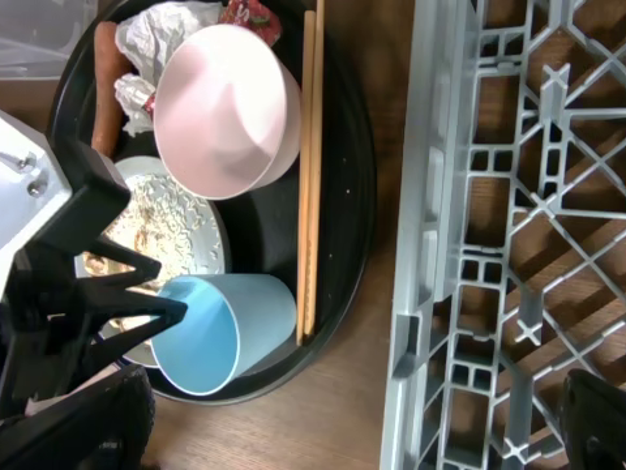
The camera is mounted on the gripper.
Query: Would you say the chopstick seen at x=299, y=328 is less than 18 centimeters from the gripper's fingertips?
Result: no
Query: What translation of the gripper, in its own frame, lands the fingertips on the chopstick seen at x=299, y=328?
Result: 4.0 centimeters to the left, 13.0 centimeters down, 19.4 centimeters forward
